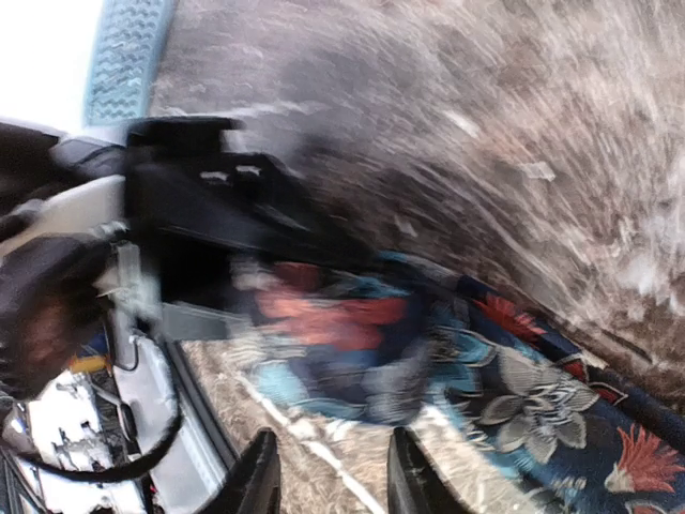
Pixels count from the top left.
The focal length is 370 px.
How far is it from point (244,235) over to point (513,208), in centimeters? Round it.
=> approximately 8cm
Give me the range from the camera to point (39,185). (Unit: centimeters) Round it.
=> approximately 13cm
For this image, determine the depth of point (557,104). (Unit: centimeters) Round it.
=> approximately 8cm
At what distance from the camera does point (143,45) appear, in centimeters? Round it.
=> approximately 36cm
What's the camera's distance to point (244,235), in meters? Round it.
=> approximately 0.12m
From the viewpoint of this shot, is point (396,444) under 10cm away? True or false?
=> true
